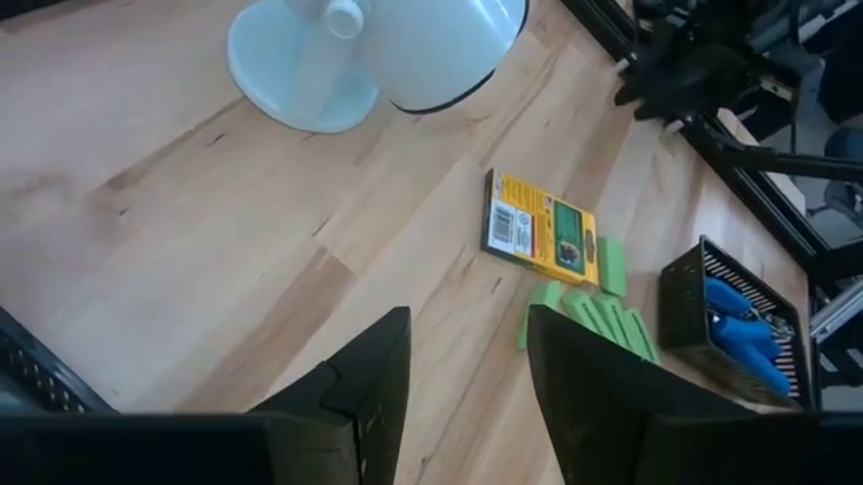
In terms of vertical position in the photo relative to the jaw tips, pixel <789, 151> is further up.
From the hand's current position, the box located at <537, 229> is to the right.
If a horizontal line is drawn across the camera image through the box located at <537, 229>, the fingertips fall below it.
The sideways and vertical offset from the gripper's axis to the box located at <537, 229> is 3 inches right and 2 inches down.
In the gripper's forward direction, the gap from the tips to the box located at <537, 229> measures 10 inches.
